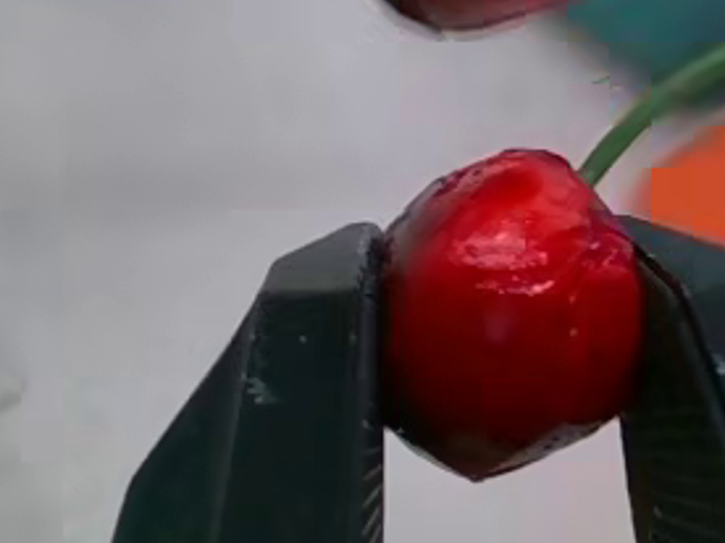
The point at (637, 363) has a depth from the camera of 83 millimeters.
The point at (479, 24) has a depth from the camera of 97 millimeters.
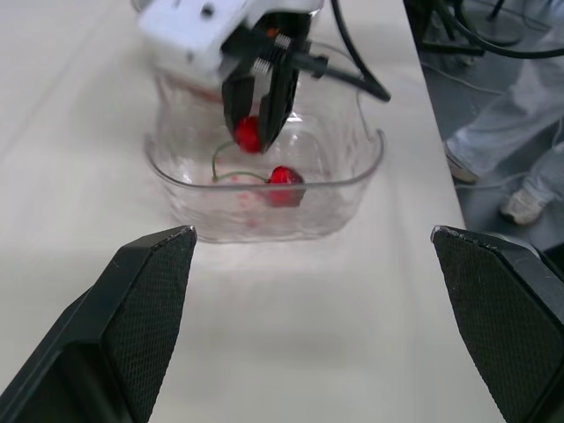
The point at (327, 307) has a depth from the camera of 230 millimeters.
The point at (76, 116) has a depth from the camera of 320 millimeters.
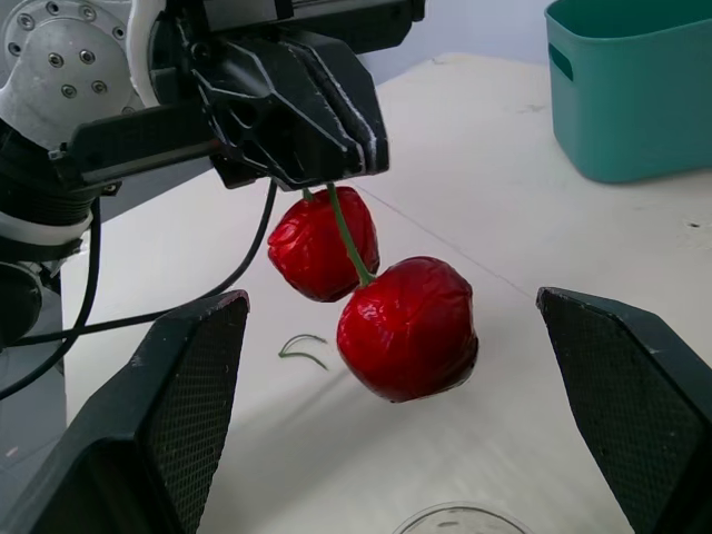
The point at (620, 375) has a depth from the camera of 72 millimeters.
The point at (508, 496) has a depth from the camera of 252 millimeters.
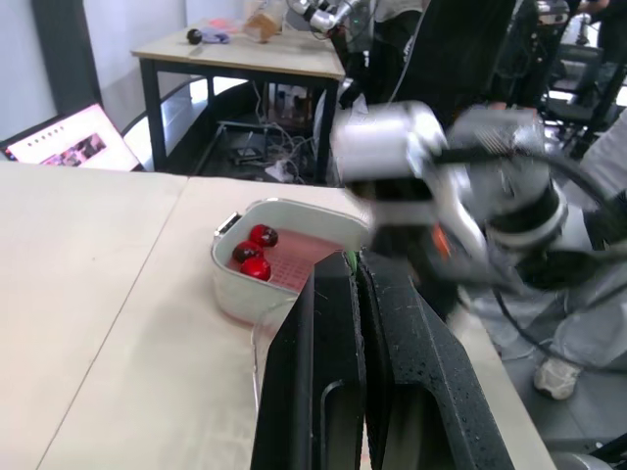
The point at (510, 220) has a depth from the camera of 242 millimeters.
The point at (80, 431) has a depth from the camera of 286 millimeters.
